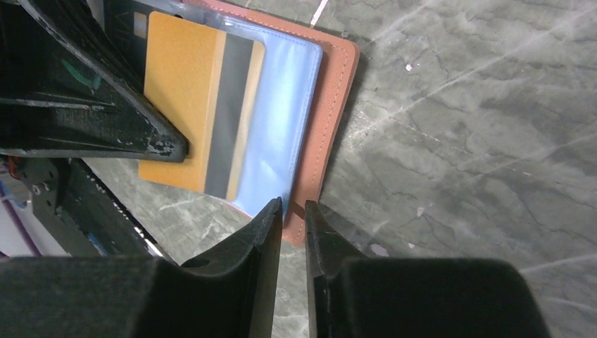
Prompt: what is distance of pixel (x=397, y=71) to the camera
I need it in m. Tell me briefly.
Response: Close to 0.117 metres.

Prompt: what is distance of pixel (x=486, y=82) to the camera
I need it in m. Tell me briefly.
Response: Close to 0.104 metres.

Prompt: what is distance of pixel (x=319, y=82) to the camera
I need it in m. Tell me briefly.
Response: Close to 0.128 metres.

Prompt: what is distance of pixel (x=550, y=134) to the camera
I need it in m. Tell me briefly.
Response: Close to 0.100 metres.

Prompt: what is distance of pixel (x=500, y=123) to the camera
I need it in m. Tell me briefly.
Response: Close to 0.106 metres.

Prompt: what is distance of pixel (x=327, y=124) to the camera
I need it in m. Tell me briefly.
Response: Close to 0.132 metres.

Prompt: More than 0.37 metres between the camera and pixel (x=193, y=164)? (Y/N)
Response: N

